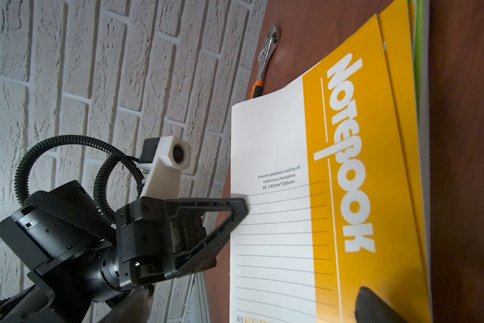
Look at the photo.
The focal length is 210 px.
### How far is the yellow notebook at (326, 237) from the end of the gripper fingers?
About 71 mm.

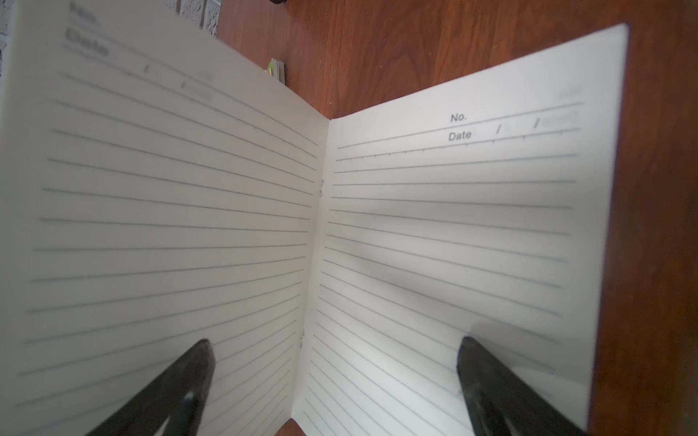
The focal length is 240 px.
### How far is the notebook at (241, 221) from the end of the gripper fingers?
About 71 mm.

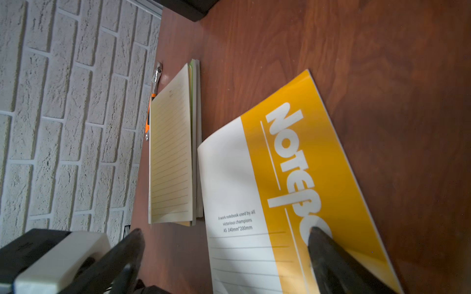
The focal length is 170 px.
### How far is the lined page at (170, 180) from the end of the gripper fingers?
About 157 mm.

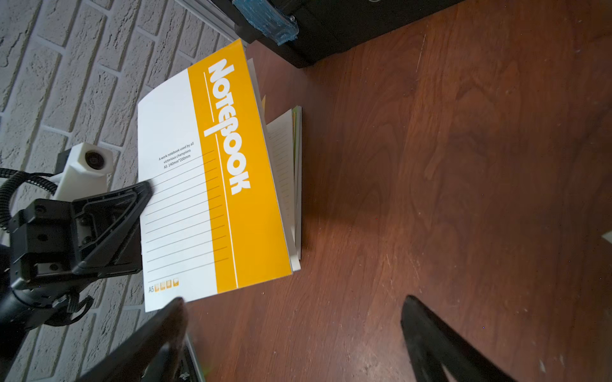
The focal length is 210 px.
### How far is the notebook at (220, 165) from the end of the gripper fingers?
About 136 mm.

